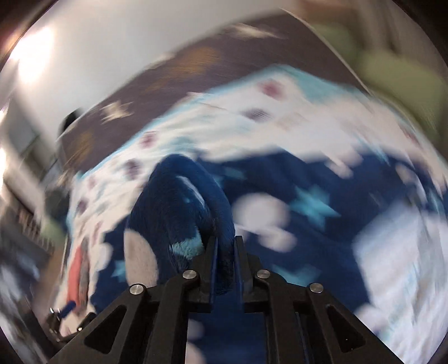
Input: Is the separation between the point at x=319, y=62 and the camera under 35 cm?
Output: No
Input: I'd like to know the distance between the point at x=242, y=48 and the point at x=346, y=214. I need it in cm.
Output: 86.5 cm
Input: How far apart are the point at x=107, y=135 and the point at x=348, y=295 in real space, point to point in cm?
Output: 120.3 cm
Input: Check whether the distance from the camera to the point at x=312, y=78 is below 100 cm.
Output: Yes
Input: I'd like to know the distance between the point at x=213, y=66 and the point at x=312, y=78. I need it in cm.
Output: 45.0 cm
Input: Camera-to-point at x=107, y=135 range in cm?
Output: 83.1 cm
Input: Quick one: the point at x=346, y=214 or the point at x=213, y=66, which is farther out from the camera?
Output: The point at x=213, y=66
